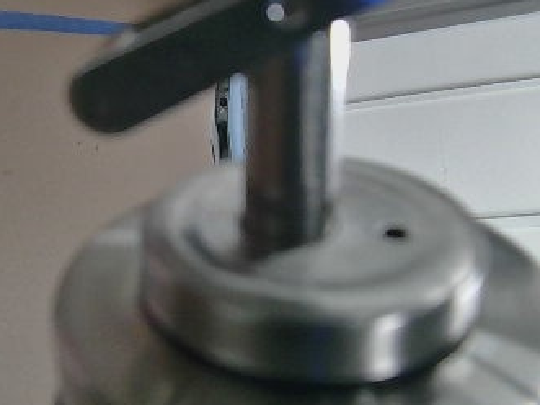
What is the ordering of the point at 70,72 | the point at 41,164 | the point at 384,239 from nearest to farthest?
the point at 384,239 < the point at 41,164 < the point at 70,72

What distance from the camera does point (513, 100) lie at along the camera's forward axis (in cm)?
241.0

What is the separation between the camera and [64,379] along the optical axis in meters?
0.13

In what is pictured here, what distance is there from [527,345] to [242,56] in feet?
0.23

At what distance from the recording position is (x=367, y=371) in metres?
0.12

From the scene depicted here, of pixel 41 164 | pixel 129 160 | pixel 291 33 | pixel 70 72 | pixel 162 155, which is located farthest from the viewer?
pixel 162 155

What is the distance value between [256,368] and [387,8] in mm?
495

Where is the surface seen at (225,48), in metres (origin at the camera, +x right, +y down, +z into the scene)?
(-0.007, -0.024, 0.118)

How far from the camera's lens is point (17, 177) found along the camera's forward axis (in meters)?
0.40

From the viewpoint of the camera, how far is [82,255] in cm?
15.2

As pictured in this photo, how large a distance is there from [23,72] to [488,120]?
86.38 inches

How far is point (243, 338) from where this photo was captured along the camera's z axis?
119mm

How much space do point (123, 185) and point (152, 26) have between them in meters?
0.40

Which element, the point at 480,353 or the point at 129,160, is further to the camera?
the point at 129,160

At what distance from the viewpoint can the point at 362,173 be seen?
0.16 m

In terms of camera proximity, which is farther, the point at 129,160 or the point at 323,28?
the point at 129,160

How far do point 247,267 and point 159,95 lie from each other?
3.2 centimetres

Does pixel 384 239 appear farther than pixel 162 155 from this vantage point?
No

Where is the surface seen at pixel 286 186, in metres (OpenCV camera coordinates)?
(0.003, -0.003, 0.128)

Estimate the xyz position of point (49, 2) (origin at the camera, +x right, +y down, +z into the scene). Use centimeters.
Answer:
(-13.2, -12.0, 44.5)

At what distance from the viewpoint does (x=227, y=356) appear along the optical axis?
121 mm

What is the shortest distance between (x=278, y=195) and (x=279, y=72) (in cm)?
2.1

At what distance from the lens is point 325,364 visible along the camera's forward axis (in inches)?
4.66
